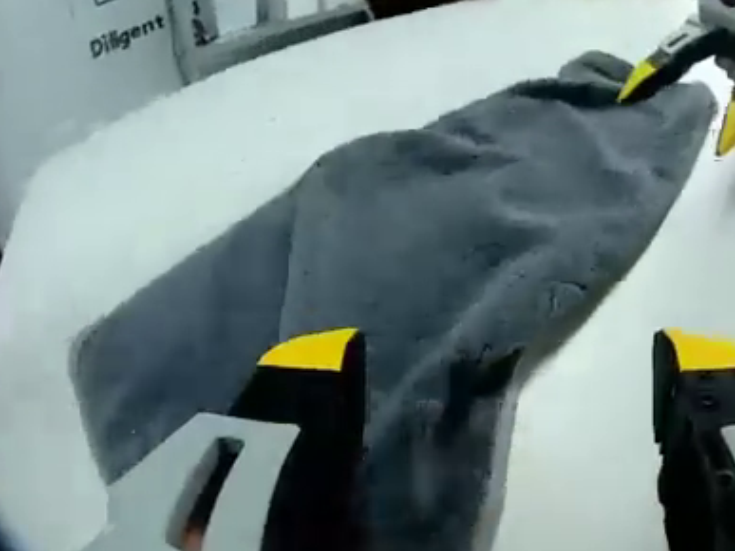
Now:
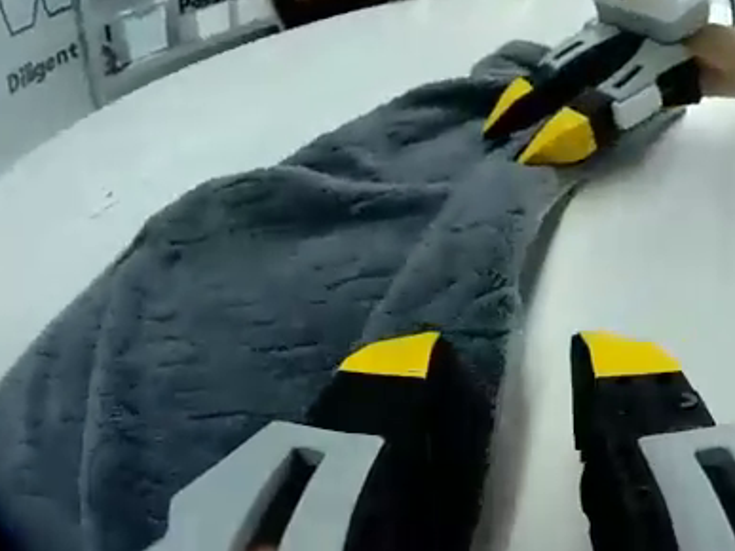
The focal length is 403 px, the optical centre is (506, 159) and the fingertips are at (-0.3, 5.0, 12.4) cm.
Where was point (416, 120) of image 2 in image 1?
[530, 107]
